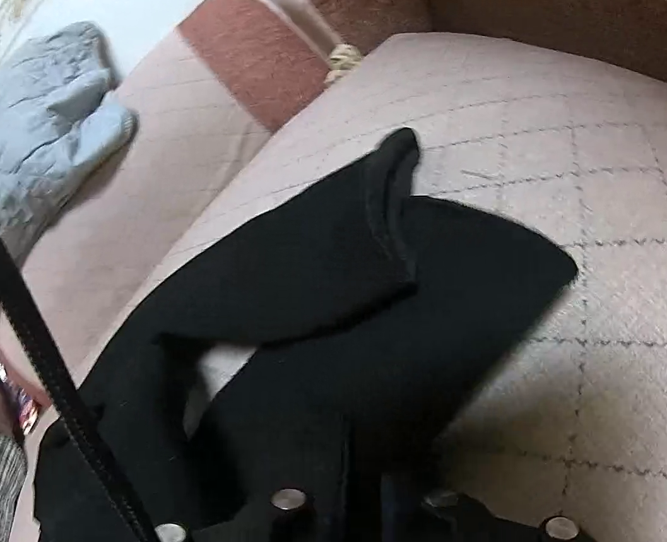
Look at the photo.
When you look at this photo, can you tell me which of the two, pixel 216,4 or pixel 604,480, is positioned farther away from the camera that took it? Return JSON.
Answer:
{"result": "pixel 216,4"}
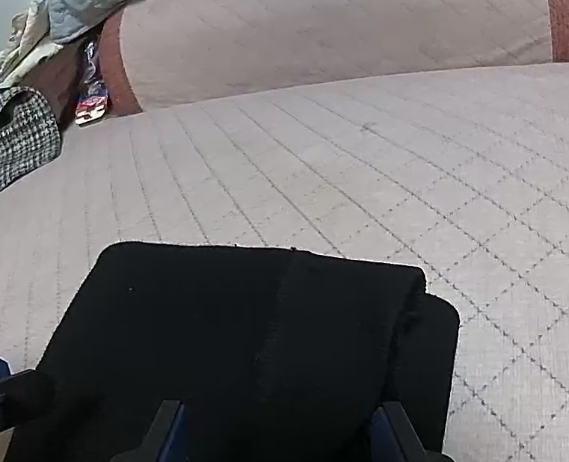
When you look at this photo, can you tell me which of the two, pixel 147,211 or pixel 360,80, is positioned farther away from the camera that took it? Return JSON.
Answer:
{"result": "pixel 360,80"}
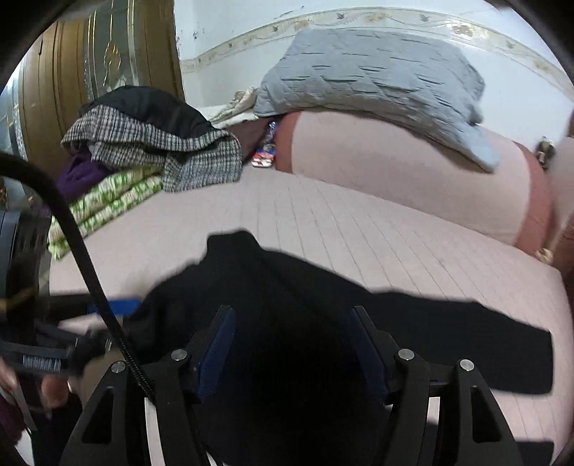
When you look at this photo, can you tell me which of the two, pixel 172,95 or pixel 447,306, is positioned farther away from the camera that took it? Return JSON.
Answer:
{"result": "pixel 172,95"}
